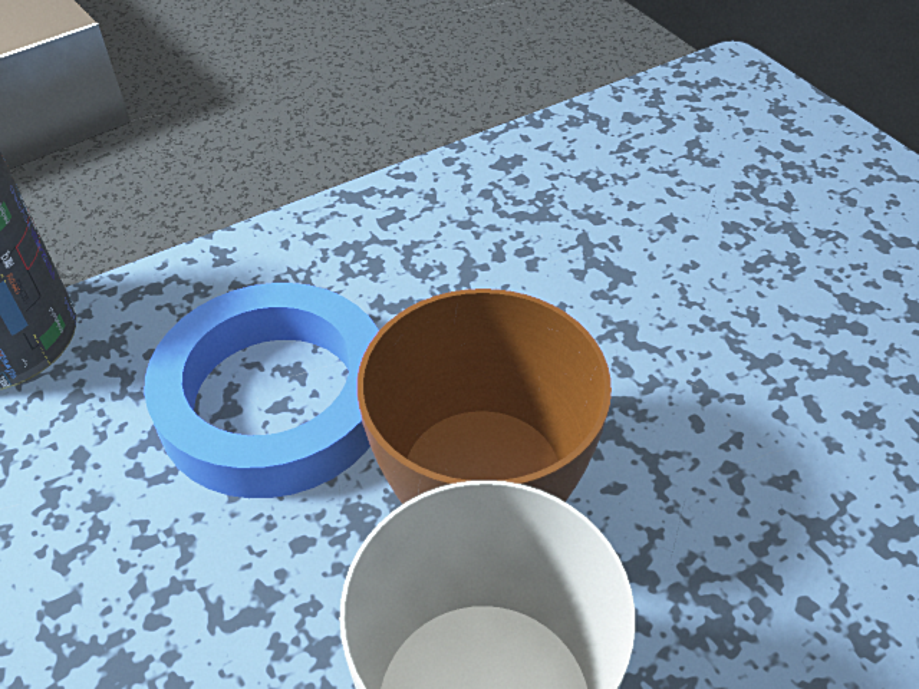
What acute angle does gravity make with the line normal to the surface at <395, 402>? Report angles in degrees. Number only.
78
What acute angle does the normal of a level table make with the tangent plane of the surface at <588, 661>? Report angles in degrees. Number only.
4
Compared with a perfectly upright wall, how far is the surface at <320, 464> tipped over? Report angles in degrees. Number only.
0
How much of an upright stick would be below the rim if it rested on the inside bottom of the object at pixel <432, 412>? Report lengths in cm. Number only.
6.5
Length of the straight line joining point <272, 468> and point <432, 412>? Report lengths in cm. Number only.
7.5
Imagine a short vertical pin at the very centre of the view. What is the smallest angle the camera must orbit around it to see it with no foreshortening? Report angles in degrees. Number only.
49
